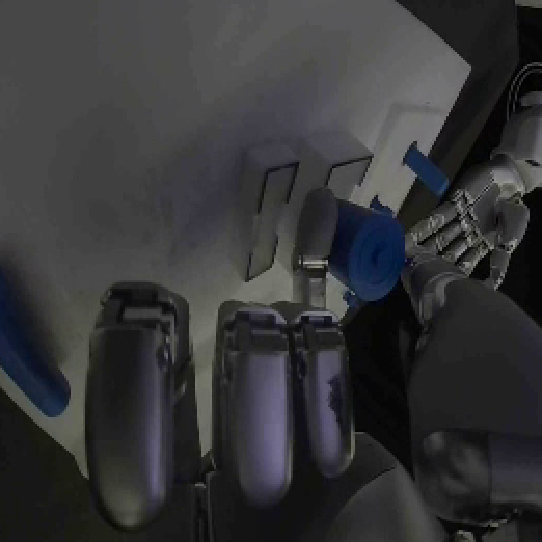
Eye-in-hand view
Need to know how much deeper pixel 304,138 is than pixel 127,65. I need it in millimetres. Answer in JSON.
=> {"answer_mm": 64}
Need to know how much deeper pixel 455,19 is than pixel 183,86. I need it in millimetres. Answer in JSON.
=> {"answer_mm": 68}
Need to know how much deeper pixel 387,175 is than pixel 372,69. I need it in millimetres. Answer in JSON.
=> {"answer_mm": 100}
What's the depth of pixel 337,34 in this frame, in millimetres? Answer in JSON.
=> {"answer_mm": 100}
